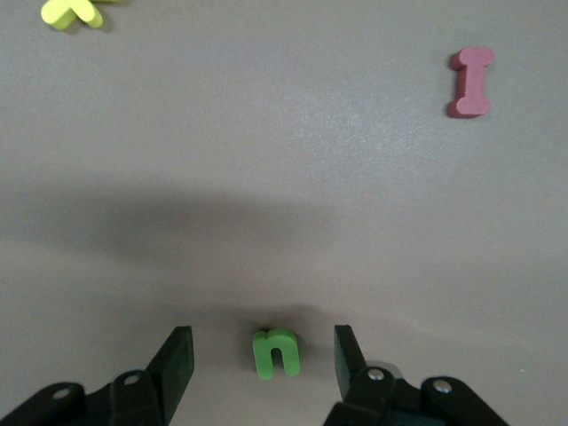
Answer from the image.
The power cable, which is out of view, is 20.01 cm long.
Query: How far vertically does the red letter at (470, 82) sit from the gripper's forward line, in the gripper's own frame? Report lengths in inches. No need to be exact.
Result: up by 5
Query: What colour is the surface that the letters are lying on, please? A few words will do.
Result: A plain grey
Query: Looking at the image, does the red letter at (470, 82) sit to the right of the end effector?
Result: Yes.
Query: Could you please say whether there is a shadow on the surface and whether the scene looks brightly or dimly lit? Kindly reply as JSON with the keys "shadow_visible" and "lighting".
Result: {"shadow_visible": true, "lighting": "dim"}
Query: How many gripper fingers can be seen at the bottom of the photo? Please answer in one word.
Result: Two
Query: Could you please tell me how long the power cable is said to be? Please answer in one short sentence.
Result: The power cable is said to be 20.01 cm long.
